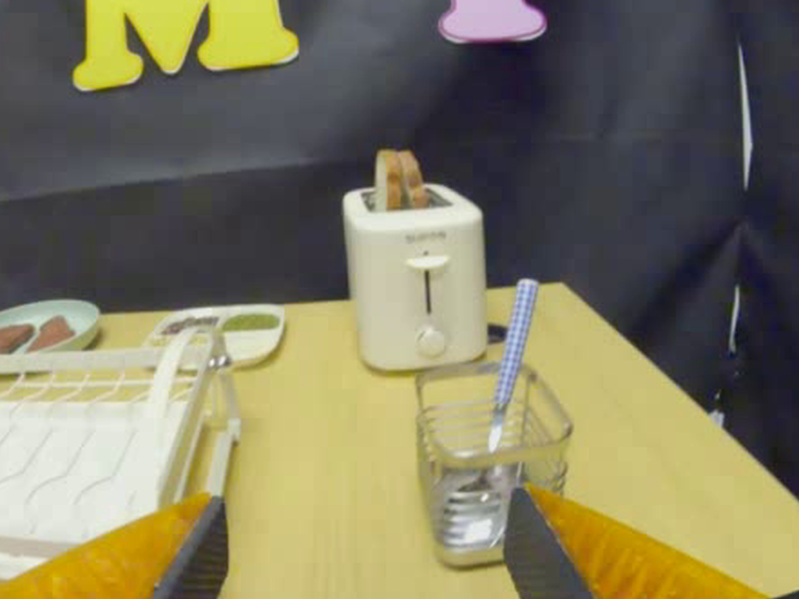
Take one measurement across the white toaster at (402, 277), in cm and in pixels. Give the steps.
Physical size ≈ 12.1 cm
Opposite edges: (350, 282), (483, 271)
Size in pixels = √((483 - 350)² + (282 - 271)²) = 133 px
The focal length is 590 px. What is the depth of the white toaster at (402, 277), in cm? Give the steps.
Distance = focal length · physical size / size in pixels = 590 · 12.1 / 133 = 53.7 cm
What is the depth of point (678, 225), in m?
0.842
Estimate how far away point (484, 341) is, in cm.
55.0
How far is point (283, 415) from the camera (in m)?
0.488
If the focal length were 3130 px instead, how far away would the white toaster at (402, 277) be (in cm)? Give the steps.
Distance = focal length · physical size / size in pixels = 3130 · 12.1 / 133 = 284.8 cm
